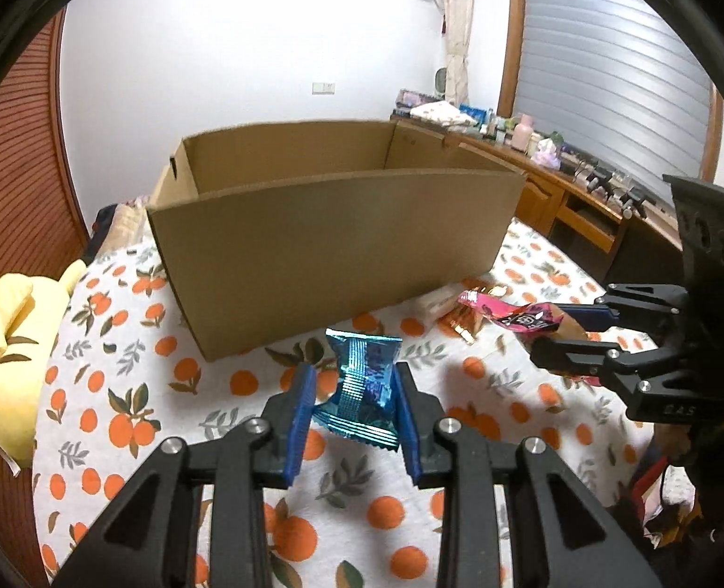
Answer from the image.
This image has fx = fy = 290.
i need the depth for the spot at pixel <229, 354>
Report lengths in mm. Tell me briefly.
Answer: Looks like 193 mm.
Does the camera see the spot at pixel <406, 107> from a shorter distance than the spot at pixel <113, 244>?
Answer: No.
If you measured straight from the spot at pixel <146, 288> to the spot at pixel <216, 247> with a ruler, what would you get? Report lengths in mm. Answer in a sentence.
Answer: The distance is about 178 mm.
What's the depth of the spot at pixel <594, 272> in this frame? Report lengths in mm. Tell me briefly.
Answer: Looks like 1152 mm.
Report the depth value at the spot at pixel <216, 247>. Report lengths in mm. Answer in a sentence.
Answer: It's roughly 136 mm from the lens.
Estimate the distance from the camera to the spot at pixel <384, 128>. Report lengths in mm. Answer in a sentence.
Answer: It's 374 mm away.
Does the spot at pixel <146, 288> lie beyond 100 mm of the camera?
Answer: Yes.
